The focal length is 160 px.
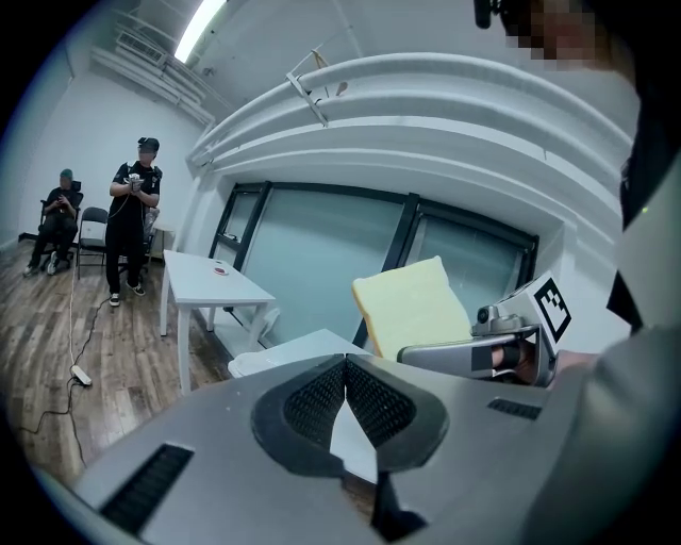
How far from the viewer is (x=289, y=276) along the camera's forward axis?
58.43 inches

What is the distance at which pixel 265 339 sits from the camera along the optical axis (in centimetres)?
153.5

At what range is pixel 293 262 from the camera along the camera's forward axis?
1485 mm

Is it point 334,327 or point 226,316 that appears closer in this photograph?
point 334,327

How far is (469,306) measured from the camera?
0.865 metres

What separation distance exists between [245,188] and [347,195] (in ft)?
5.502

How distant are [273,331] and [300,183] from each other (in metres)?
1.537

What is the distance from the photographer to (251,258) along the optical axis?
5.791 ft

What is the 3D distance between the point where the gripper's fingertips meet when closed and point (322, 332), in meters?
0.820

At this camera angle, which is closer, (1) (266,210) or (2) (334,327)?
(2) (334,327)

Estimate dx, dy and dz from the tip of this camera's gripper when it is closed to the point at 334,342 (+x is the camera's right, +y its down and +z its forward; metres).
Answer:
(-0.050, 0.309, 0.698)

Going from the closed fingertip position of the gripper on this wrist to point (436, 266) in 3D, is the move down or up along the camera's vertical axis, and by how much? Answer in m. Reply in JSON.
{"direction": "up", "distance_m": 0.061}

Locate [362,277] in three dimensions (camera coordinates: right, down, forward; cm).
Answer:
(14.6, 2.7, 119.0)

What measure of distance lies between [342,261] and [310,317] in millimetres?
558

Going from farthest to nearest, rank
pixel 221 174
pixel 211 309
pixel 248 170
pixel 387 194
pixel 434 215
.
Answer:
pixel 221 174 > pixel 248 170 > pixel 211 309 > pixel 387 194 > pixel 434 215

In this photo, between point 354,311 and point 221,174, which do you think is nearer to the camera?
point 354,311

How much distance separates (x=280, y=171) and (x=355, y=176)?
32.17 inches

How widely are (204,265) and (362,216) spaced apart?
4.336 ft

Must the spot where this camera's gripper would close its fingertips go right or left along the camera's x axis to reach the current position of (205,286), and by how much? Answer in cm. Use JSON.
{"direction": "left", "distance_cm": 78.1}

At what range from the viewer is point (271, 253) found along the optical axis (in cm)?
162.3

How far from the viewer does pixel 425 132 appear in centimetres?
67.6

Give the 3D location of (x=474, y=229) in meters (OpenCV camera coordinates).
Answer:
(0.854, -0.289, 0.855)

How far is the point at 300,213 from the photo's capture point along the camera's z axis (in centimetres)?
151.7

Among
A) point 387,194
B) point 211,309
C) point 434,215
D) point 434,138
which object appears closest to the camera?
point 434,138

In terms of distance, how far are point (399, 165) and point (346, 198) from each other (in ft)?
1.965

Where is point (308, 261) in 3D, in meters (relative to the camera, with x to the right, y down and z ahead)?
(-0.310, -0.111, 1.413)

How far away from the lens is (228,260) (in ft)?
6.607
